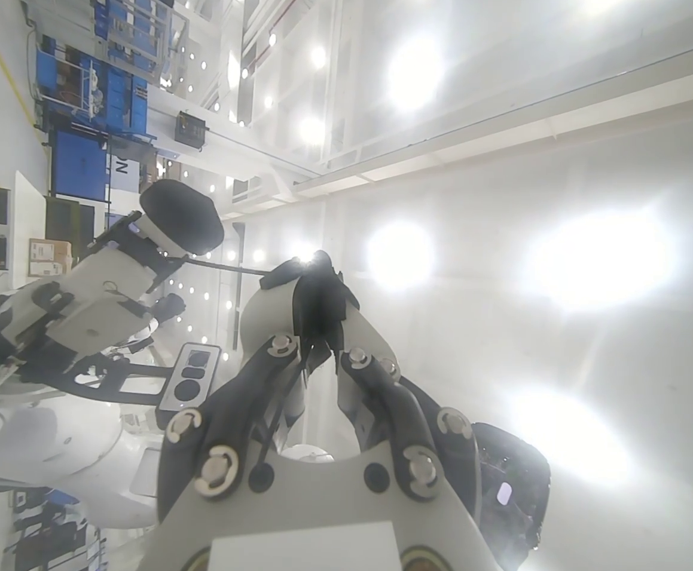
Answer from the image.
Of the point at x=379, y=469 and the point at x=472, y=63, the one nearer the lens is the point at x=379, y=469.
The point at x=572, y=20 is at a depth of 1.87 m.
The z-distance from the camera to the point at x=310, y=21 is 3.66 m.
Of the point at x=439, y=61 and the point at x=632, y=180, the one nearer the lens is the point at x=632, y=180.
Relative to the camera, the point at x=343, y=303 sits at a depth of 0.14 m.
The Euclidean distance from the point at x=472, y=63 to the point at x=632, y=180 measures 1.54 m.
Straight-line distance, the point at x=572, y=20 to the point at x=343, y=303: 2.84 m.
